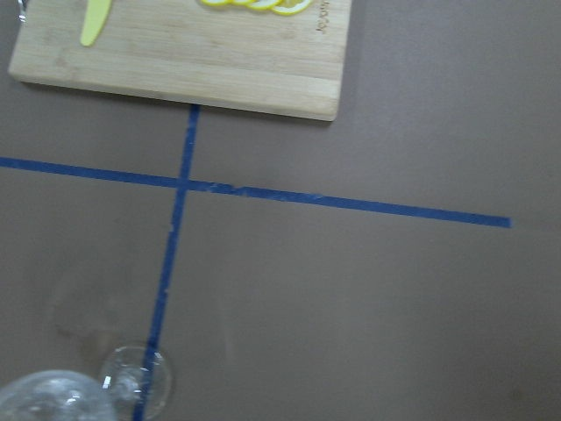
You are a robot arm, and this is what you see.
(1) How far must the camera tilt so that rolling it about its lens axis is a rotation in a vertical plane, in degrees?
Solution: approx. 80°
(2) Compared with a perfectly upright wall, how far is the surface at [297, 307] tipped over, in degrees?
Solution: approx. 90°
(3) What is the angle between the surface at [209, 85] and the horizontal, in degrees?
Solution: approx. 1°
